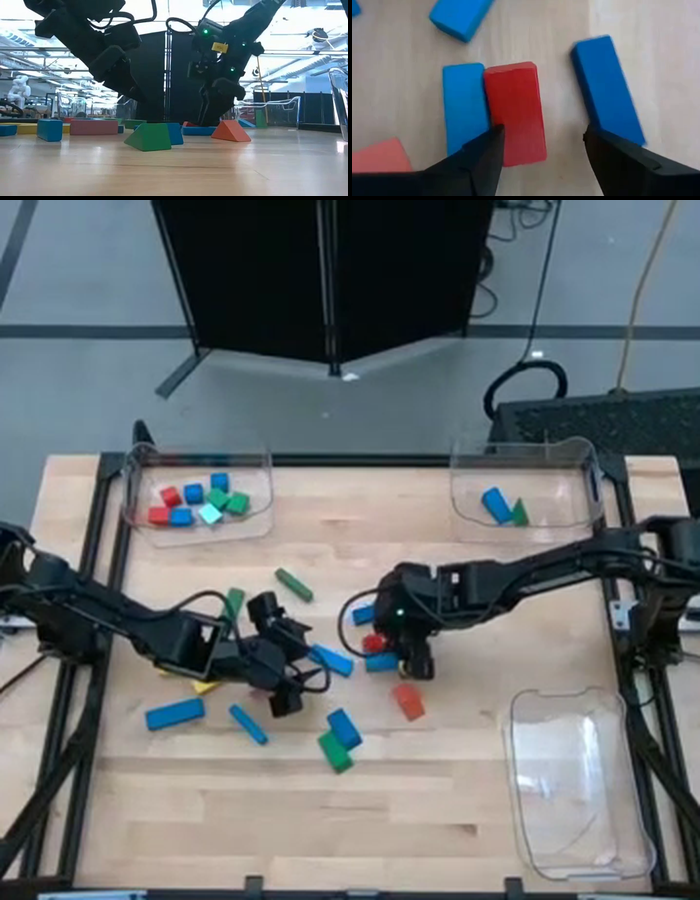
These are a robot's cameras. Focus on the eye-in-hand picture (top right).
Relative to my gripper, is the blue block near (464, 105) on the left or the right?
left
